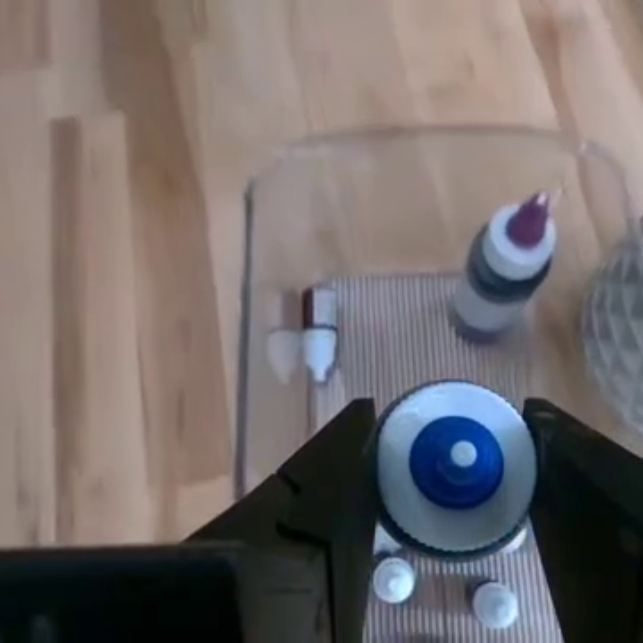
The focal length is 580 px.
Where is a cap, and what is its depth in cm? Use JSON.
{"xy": [493, 599], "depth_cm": 25.9}
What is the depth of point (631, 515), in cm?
6.4
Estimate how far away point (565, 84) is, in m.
0.38
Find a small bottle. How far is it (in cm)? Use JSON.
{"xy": [515, 243], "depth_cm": 22.5}
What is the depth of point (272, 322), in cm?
31.5
